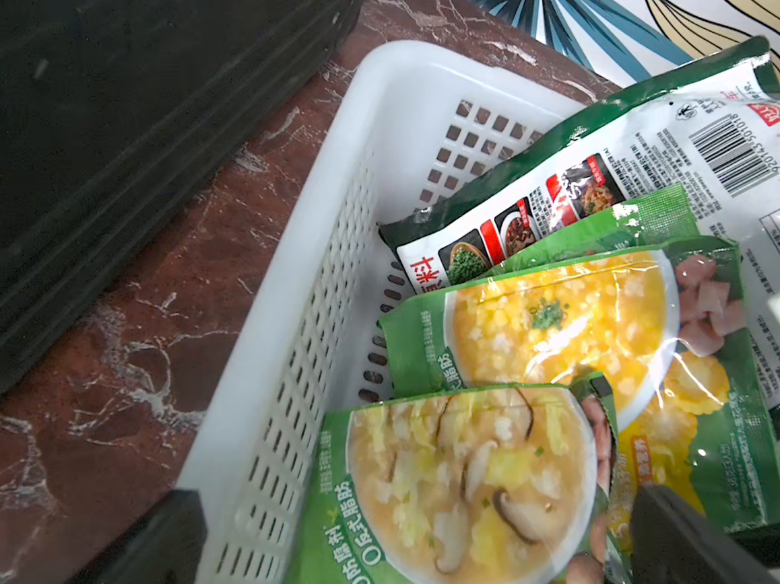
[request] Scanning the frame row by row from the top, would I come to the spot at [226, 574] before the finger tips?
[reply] no
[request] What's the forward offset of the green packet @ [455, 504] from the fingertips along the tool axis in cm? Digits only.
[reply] 5.2
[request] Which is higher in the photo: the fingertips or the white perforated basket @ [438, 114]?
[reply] the white perforated basket @ [438, 114]
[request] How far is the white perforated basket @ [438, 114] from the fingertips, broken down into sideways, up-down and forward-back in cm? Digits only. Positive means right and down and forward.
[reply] (1.1, -4.0, 17.8)
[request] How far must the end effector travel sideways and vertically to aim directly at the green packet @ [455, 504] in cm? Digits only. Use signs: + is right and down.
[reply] (1.5, 7.4)
